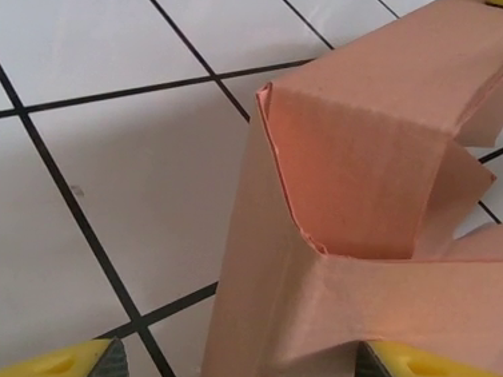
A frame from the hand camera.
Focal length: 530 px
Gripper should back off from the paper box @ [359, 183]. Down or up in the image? down
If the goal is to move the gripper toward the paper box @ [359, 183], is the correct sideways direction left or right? right
